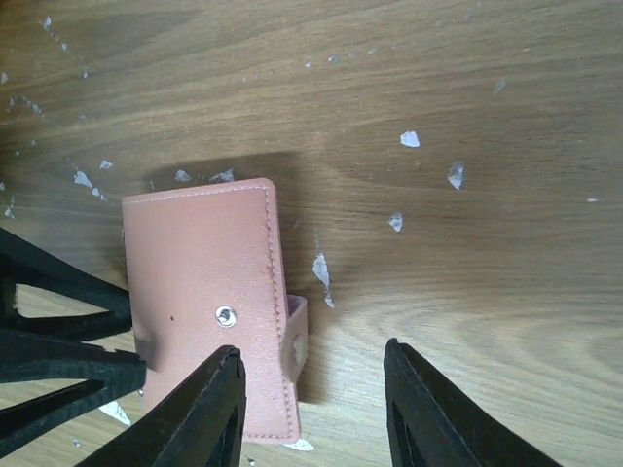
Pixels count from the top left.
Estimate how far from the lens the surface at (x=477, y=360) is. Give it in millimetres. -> 139 millimetres
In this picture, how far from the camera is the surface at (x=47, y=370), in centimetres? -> 13.4 centimetres
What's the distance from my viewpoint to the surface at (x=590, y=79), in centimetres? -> 12.0 centimetres
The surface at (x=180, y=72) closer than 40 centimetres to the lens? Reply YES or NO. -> YES
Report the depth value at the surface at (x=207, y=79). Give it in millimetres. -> 170 millimetres
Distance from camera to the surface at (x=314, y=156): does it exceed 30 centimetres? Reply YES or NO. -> NO
